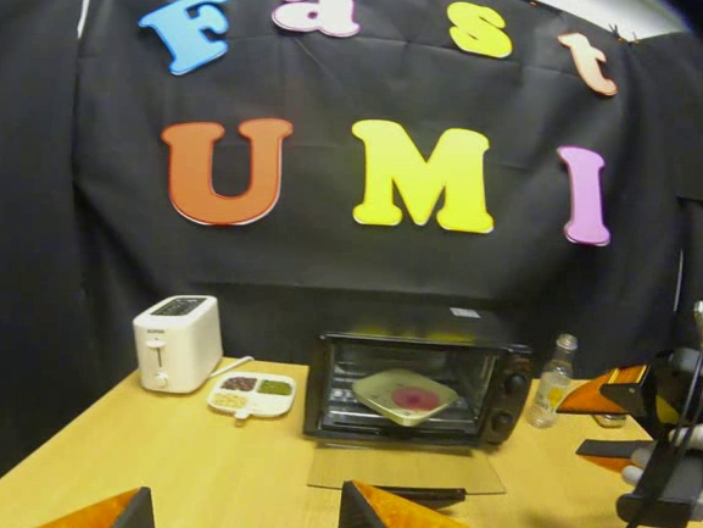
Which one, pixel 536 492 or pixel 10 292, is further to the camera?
pixel 10 292

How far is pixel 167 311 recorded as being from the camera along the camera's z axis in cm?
67.4

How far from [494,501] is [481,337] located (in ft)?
0.894

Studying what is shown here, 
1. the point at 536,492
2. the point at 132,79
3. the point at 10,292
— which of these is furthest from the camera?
the point at 132,79

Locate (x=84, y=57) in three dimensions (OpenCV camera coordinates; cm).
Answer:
(-63.3, -68.4, 72.8)

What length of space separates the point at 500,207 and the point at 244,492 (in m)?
0.872

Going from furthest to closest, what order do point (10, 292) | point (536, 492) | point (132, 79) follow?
point (132, 79) > point (10, 292) > point (536, 492)

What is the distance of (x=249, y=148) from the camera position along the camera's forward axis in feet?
2.878

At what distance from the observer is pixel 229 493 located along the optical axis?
39.2 centimetres

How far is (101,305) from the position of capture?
2.786 feet

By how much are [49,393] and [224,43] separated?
1116mm

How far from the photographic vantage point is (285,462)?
1.563ft

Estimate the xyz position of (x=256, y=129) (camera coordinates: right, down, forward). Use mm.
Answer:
(-207, -375, 875)

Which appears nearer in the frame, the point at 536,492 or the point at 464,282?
the point at 536,492

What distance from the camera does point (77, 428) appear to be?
1.495 ft

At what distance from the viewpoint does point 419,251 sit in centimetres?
91.2

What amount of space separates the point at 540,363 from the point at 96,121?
4.364 feet

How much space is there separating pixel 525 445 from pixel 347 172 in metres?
0.737

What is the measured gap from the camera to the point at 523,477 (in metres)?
0.463

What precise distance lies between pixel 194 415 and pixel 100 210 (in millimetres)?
621

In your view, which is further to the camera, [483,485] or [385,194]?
[385,194]

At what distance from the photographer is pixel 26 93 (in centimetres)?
58.7

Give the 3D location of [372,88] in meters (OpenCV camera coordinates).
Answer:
(0.079, -0.497, 0.887)
